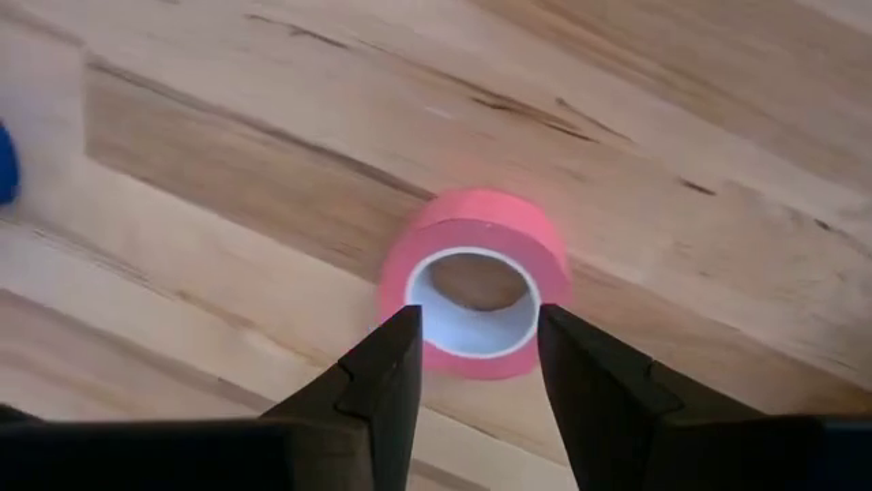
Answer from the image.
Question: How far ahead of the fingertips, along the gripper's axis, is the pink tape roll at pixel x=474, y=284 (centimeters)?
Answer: 5.1 centimeters

